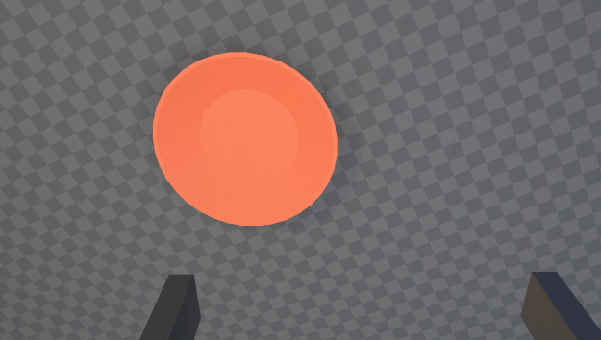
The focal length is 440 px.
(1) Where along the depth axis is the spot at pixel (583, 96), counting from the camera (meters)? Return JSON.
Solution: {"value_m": 0.348}
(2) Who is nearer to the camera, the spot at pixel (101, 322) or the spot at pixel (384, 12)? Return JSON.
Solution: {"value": "spot at pixel (384, 12)"}
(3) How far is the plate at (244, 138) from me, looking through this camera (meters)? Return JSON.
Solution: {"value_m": 0.381}
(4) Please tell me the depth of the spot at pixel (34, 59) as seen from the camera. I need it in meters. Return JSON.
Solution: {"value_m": 0.370}
